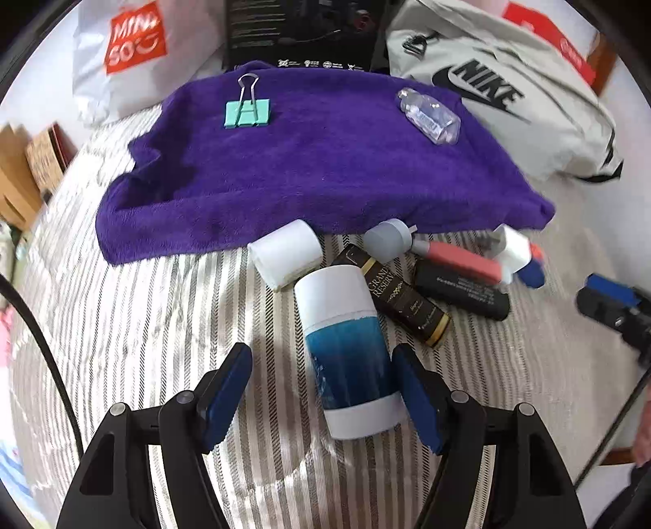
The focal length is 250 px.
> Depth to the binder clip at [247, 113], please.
Roughly 0.181 metres.
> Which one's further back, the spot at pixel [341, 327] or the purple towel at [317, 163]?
The purple towel at [317, 163] is deeper.
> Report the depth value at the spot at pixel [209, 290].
Approximately 0.133 metres.
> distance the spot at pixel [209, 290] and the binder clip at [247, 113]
Close to 0.164 metres.
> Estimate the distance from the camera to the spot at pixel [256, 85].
About 0.198 metres.
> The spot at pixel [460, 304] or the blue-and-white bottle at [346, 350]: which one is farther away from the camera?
The spot at pixel [460, 304] is the more distant one.
